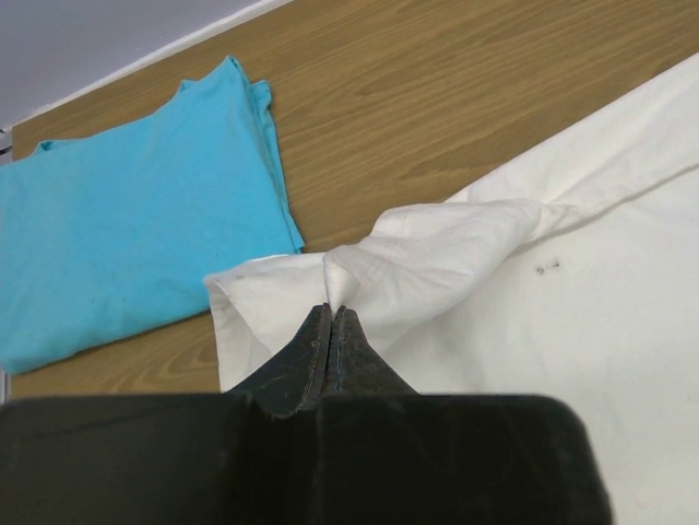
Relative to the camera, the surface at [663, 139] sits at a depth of 286 millimeters.
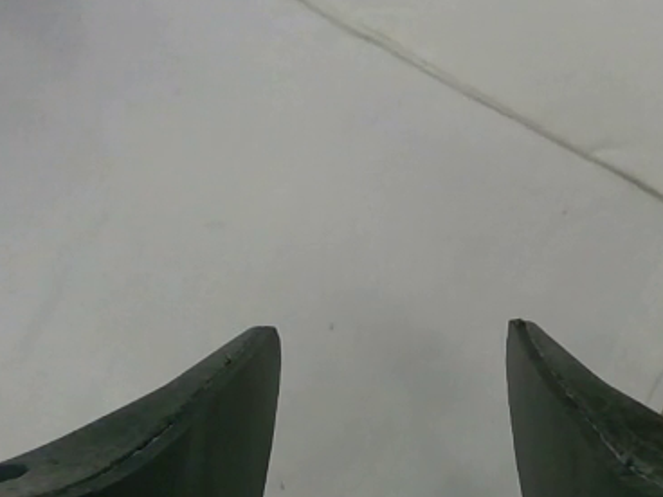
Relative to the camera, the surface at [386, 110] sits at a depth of 311 millimeters.
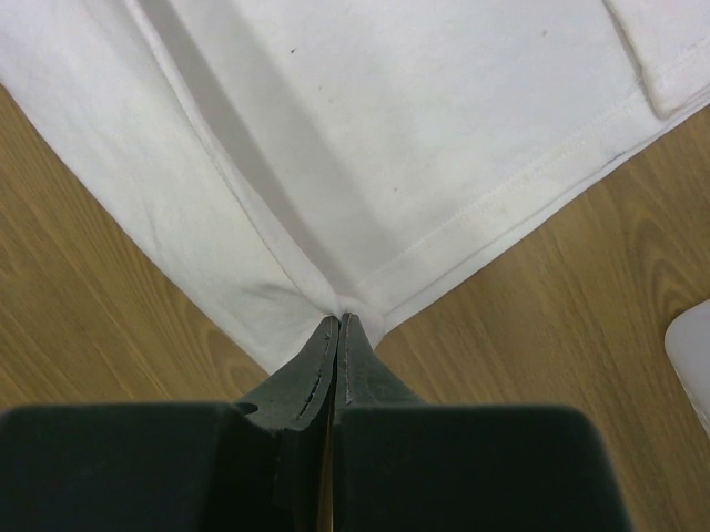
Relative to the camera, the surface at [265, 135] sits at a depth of 201 millimeters.
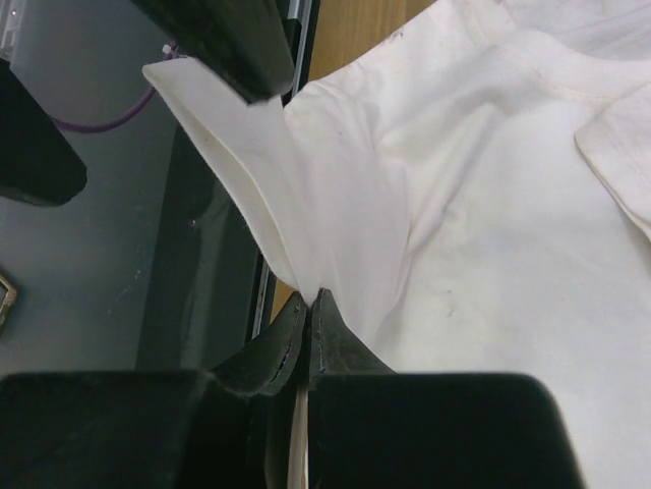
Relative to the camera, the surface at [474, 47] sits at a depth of 273 millimeters.
